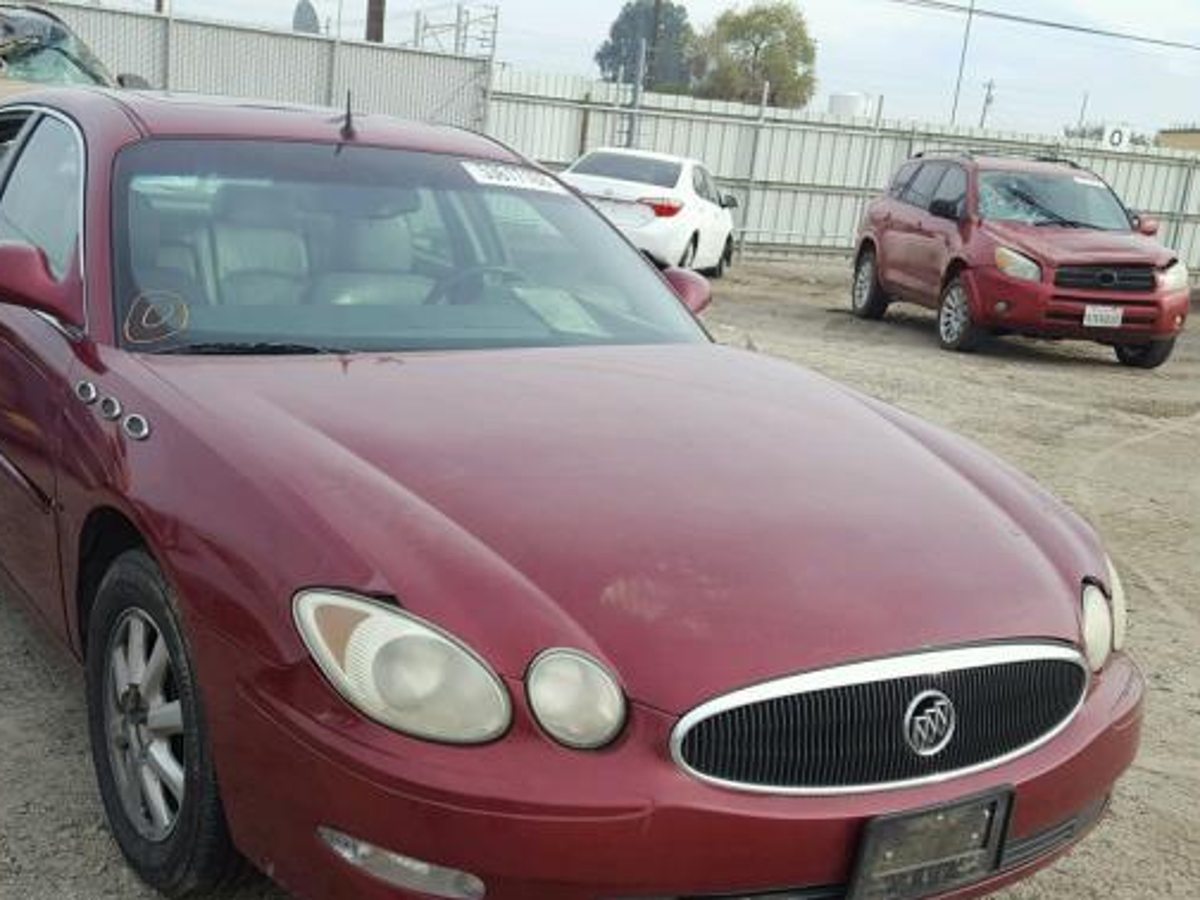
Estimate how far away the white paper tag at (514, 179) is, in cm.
404.7
